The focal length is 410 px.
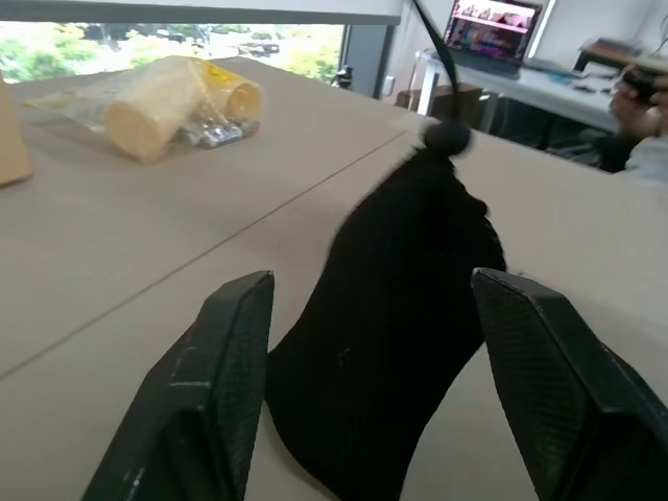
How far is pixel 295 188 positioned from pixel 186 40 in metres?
0.62

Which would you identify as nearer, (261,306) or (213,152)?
(261,306)

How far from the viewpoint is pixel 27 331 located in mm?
198

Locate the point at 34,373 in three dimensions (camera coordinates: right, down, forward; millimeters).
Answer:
(-132, 55, 181)

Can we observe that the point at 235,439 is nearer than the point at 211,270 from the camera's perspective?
Yes

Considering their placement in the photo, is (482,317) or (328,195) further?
(328,195)

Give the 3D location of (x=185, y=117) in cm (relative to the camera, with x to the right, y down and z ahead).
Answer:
(-13.4, -12.2, 37.4)

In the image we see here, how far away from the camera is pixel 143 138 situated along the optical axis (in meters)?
0.34

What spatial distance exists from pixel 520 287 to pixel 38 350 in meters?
0.21

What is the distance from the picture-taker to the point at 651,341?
25.8 centimetres

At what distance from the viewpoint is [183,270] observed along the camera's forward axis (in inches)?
9.91

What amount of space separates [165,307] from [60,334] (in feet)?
0.16

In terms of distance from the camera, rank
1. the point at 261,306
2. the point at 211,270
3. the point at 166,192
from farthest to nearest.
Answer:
1. the point at 166,192
2. the point at 211,270
3. the point at 261,306

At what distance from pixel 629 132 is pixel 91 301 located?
3.454 feet

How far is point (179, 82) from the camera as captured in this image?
1.216ft

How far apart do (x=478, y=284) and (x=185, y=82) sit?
0.36m

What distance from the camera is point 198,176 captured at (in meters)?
0.35

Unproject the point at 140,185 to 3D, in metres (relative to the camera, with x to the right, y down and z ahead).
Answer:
(-0.154, -0.053, 0.328)

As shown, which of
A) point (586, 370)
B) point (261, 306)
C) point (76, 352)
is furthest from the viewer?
point (76, 352)

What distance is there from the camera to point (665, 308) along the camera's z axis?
296 mm

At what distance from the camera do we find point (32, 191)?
29.5 cm

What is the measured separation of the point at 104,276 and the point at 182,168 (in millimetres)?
152

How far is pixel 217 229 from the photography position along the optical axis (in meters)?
0.29
